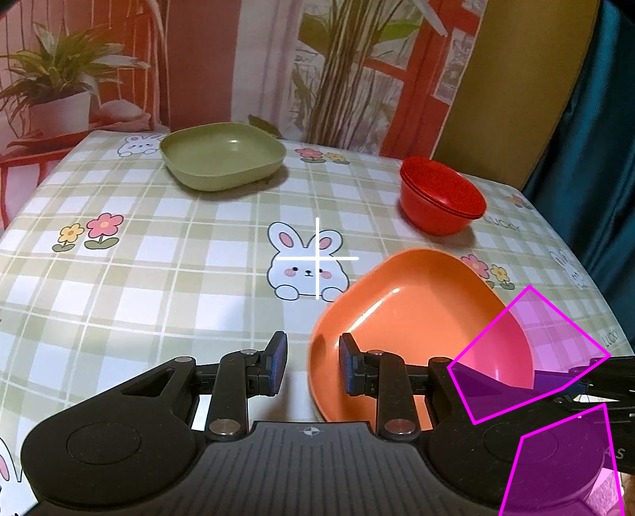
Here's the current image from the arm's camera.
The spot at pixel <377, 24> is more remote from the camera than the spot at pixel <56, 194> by 3.9 in.
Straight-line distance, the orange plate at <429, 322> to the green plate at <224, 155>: 11.9 in.
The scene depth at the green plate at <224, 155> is 13.8 in.
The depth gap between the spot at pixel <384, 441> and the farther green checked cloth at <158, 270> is 6.0 in.
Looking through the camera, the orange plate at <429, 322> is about 8.4 in away.
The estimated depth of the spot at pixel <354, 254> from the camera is 10.8 in.
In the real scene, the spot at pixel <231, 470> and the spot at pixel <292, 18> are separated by 18.5 in, point to point.
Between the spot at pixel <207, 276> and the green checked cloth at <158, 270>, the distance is 1.5 in.
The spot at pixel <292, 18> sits 12.7 in from the camera.
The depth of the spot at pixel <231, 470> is 1.7 in.
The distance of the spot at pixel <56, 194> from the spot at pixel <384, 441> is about 14.9 in.
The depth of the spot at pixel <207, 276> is 8.5 in.
